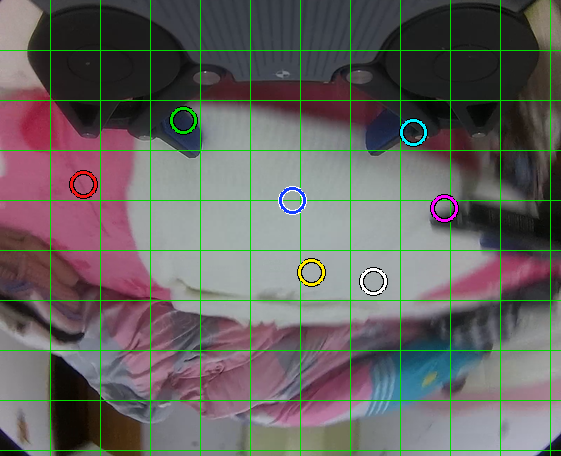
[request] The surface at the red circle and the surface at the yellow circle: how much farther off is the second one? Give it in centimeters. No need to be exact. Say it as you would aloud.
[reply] Thirteen centimetres
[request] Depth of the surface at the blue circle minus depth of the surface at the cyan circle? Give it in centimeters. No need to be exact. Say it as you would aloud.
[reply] Nine centimetres
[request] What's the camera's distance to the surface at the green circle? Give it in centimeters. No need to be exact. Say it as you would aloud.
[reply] Eleven centimetres
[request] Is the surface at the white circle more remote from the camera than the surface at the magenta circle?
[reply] Yes
